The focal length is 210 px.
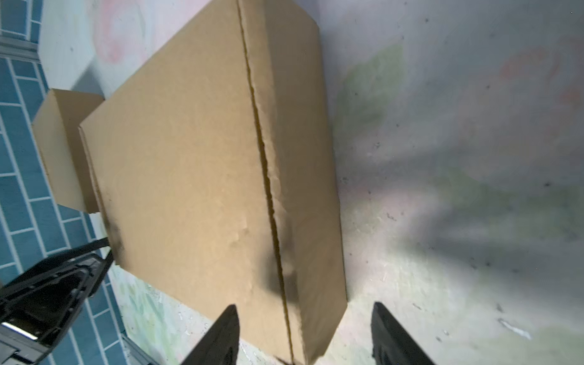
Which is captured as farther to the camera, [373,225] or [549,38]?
[373,225]

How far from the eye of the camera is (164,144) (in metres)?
0.141

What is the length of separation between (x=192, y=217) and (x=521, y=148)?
16.6 cm

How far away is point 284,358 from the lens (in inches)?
4.21

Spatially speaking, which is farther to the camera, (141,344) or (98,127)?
(141,344)

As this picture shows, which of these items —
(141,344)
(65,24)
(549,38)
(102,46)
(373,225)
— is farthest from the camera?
(141,344)

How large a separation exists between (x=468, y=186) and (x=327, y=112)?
0.077 meters

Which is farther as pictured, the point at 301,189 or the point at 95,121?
the point at 95,121

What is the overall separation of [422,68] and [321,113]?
50 mm

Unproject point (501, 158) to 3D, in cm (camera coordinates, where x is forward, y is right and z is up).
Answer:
(8.3, 8.5, 0.9)

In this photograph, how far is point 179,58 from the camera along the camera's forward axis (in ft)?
0.378

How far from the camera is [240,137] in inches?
3.86

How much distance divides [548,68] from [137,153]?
23.0 centimetres

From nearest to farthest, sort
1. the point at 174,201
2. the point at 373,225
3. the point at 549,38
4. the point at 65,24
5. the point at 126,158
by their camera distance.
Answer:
1. the point at 549,38
2. the point at 373,225
3. the point at 174,201
4. the point at 126,158
5. the point at 65,24

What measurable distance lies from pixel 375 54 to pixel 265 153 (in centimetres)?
7.2

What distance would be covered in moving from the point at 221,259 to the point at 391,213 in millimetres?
100

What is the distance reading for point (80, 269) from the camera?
232 millimetres

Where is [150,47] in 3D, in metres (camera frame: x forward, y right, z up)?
(0.234, -0.145, 0.130)

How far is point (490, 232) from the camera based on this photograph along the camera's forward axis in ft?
0.291

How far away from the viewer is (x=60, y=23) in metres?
0.400

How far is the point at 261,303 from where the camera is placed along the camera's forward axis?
11.1 cm

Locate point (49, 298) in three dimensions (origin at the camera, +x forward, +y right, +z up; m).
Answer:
(0.223, -0.244, -0.109)

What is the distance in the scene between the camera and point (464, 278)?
0.097 meters
